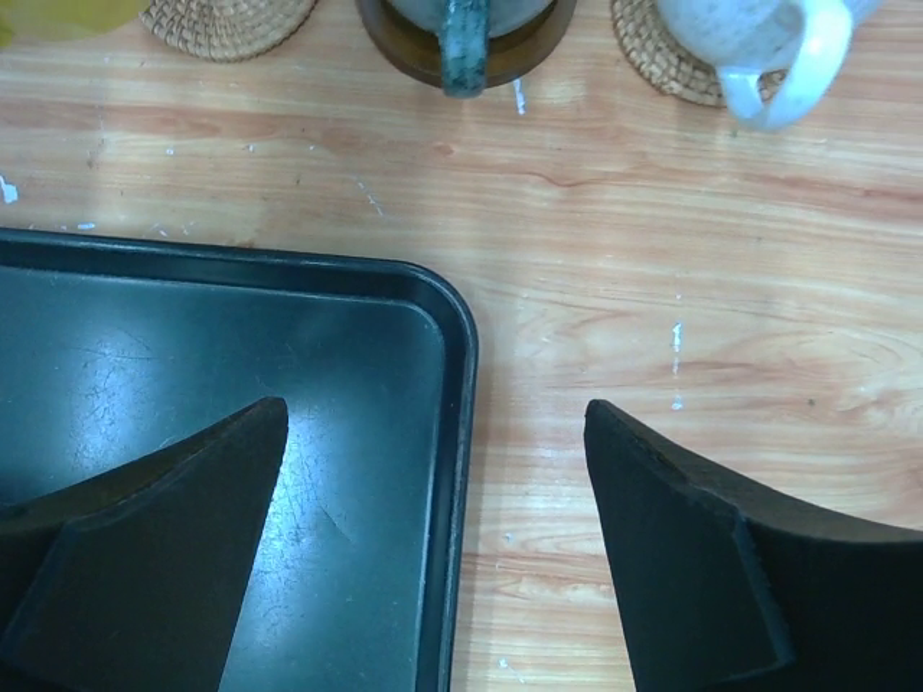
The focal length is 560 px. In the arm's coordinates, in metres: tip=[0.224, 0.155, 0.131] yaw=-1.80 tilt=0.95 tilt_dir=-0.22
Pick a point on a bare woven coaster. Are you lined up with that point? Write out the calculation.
Bare woven coaster: at (212, 29)
Spot straight below the gripper: (444, 403)
Error right in the image ≈ -0.112 m
Error up in the image ≈ 0.177 m
Image right, in the arm's axes = (cos(yaw), sin(yaw)) = (cos(-1.80), sin(-1.80)) = (-0.227, -0.974)
Image up, in the arm's axes = (-sin(yaw), cos(yaw)) = (0.974, -0.227)
Move = error right * image right + error up * image up = -0.112 * (-0.227, -0.974) + 0.177 * (0.974, -0.227) = (0.198, 0.069) m
New position = tip + move = (0.224, 0.155) + (0.198, 0.069) = (0.422, 0.224) m
Length of the move = sqrt(0.198^2 + 0.069^2) = 0.210 m
Lined up (within 0.02 m)? 0.210 >= 0.02, so no
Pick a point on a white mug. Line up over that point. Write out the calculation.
White mug: at (747, 39)
Spot straight below the gripper: (444, 403)
Error right in the image ≈ 0.121 m
Error up in the image ≈ 0.145 m
Image right, in the arm's axes = (cos(yaw), sin(yaw)) = (cos(-1.80), sin(-1.80)) = (-0.227, -0.974)
Image up, in the arm's axes = (-sin(yaw), cos(yaw)) = (0.974, -0.227)
Move = error right * image right + error up * image up = 0.121 * (-0.227, -0.974) + 0.145 * (0.974, -0.227) = (0.114, -0.151) m
New position = tip + move = (0.224, 0.155) + (0.114, -0.151) = (0.338, 0.004) m
Length of the move = sqrt(0.114^2 + (-0.151)^2) = 0.189 m
Lined up before moving (within 0.02 m)? 0.189 >= 0.02, so no
